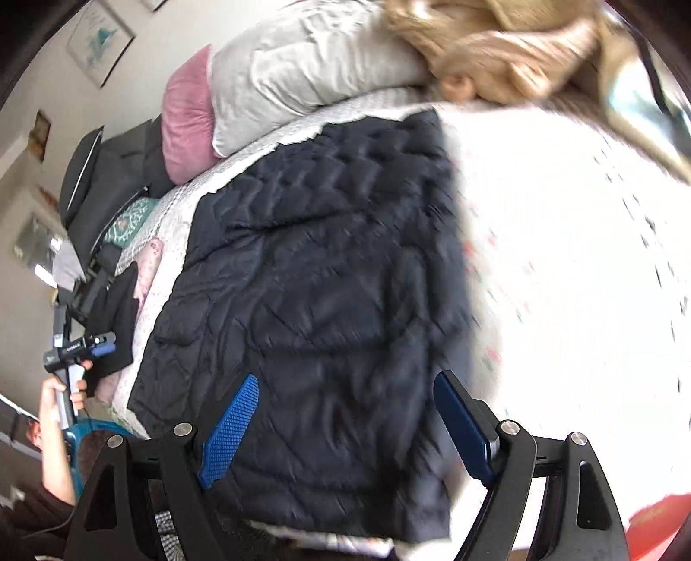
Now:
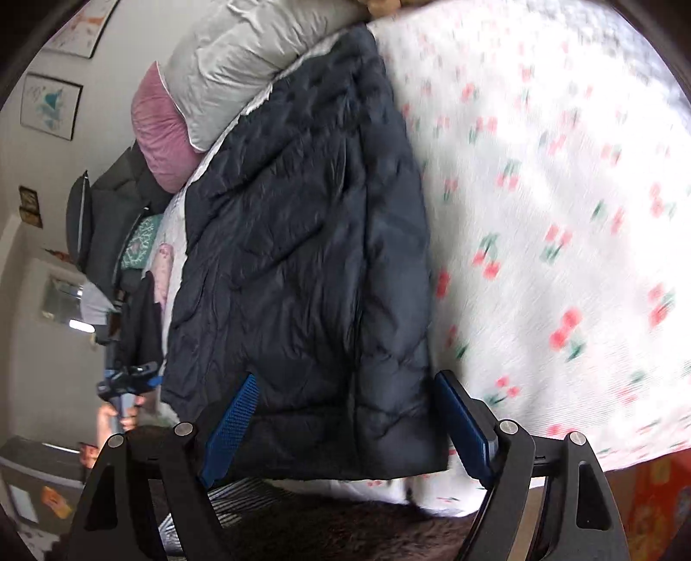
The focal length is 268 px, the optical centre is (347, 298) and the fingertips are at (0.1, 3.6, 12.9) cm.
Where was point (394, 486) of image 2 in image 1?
[387, 544]
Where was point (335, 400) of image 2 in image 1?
[373, 492]
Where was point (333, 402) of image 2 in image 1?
[370, 493]
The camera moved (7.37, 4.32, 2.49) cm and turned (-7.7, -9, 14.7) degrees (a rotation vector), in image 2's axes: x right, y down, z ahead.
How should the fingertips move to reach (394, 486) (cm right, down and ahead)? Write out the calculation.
In image 1: (387, 544)
Lens distortion: too large to triangulate
Depth: about 12.7 cm
Right of the camera: about 2.7 cm
Down from the camera: about 11.1 cm
Offset = (right, down, depth) - fingertips = (2.7, 11.1, 12.7) - (0.1, 3.6, 12.9) = (2.6, 7.5, -0.2) cm
Is that point where the fingertips would close? no
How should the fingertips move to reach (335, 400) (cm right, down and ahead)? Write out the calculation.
In image 1: (373, 492)
Lens distortion: too large to triangulate
Depth: about 14.9 cm
Right of the camera: about -0.7 cm
Down from the camera: about 6.0 cm
Offset = (right, down, depth) - fingertips = (-0.7, 6.0, 14.9) - (0.1, 3.6, 12.9) = (-0.8, 2.4, 2.0) cm
Is that point where the fingertips would close? no
